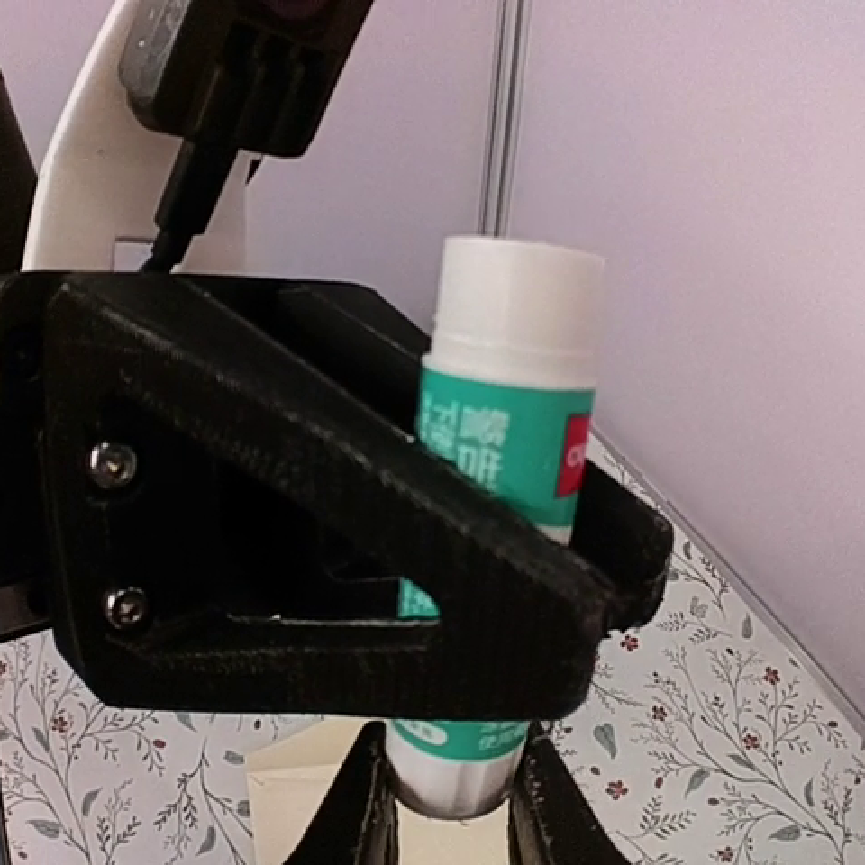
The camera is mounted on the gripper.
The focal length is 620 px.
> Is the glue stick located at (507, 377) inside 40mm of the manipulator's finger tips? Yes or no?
No.
